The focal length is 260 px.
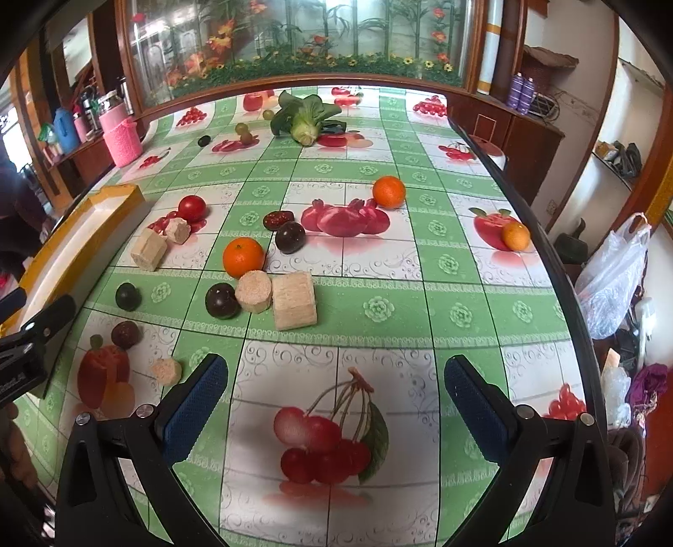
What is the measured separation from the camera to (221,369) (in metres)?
0.099

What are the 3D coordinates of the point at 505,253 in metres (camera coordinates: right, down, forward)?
(0.179, -0.028, 0.226)

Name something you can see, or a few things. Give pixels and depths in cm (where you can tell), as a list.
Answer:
- plastic bag (614, 274)
- bok choy (305, 118): 34.2 cm

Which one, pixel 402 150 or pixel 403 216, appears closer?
pixel 403 216

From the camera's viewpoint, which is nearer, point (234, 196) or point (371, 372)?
point (371, 372)

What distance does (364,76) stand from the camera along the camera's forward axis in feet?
2.975

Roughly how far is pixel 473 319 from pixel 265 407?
0.166 m

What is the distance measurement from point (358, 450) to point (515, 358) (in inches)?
5.36

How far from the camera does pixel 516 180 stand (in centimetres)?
111.2

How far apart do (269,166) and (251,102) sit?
1.008 feet

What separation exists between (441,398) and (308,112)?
41.1cm

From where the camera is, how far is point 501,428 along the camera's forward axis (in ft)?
0.184

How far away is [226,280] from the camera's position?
0.207 metres

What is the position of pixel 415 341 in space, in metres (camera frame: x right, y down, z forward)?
(0.058, 0.043, 0.173)

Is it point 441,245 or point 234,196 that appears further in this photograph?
point 234,196

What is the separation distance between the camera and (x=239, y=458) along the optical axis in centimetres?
12.5

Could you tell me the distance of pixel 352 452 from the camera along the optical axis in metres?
0.130

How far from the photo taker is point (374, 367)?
0.534ft
